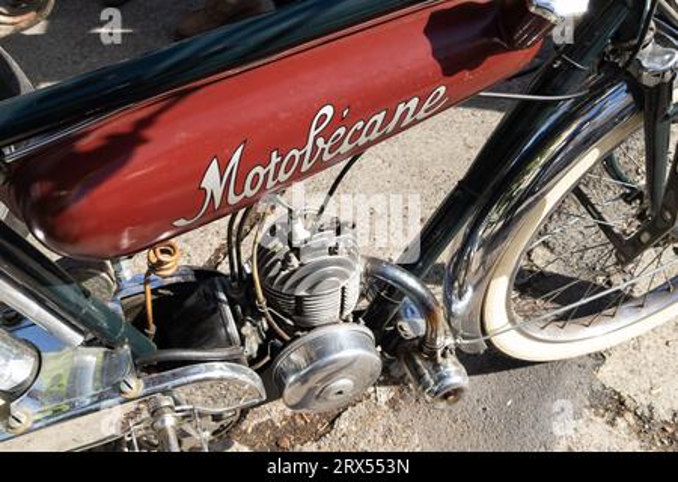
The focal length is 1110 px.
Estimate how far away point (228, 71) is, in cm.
113.8
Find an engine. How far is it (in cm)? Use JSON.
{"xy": [318, 312], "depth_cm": 140.5}
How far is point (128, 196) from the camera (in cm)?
112.3
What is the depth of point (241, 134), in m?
1.144
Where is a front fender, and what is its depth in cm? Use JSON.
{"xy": [520, 193], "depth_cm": 140.2}
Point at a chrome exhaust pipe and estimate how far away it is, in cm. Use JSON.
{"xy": [431, 345], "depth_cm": 151.3}
